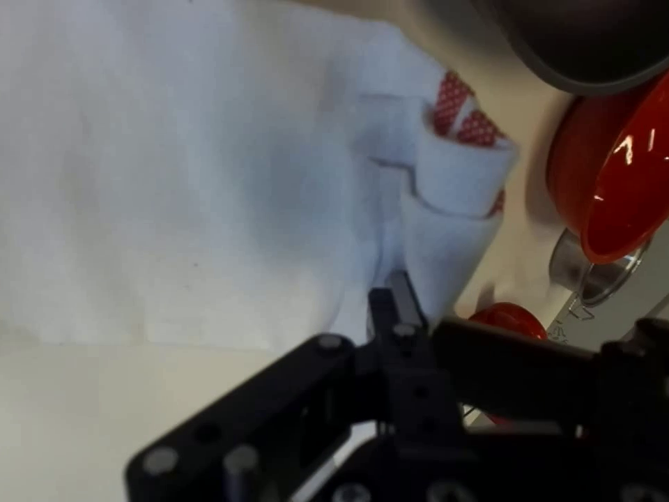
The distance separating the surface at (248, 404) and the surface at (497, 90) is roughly 11.0 in.
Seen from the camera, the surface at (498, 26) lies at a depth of 8.1 in.
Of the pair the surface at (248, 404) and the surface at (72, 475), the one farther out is the surface at (72, 475).
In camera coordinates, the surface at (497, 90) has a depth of 12.5 in.
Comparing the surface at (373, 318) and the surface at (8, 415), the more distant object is the surface at (8, 415).
